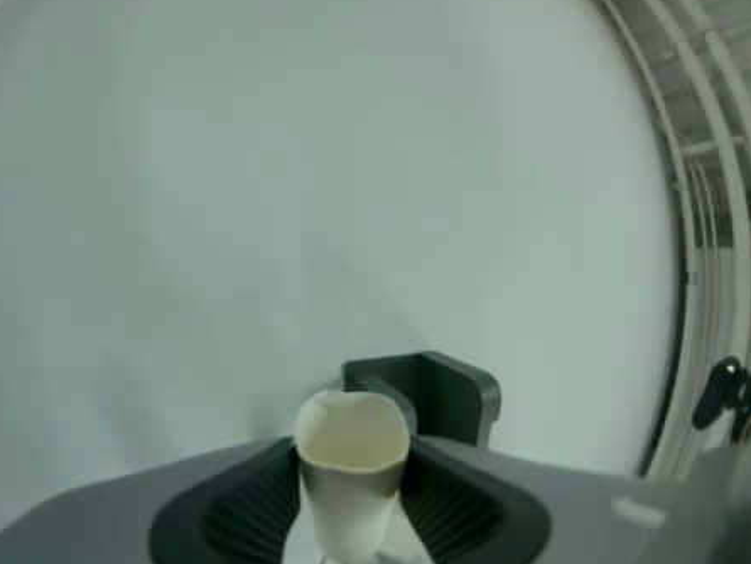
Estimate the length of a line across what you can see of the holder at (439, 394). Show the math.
Actual size ≈ 13.1 cm
Edge pixels: (346, 361), (496, 420)
Apparent size = √((496 - 346)² + (420 - 361)²) = 161 px
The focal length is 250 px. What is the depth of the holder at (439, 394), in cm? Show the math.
Depth = focal length · actual size / apparent size = 250 · 13.1 / 161 = 20.3 cm
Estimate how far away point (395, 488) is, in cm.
10.0
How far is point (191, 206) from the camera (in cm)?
18.7
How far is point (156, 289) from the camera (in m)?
0.184
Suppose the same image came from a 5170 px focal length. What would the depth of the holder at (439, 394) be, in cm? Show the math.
Depth = focal length · actual size / apparent size = 5170 · 13.1 / 161 = 420.7 cm
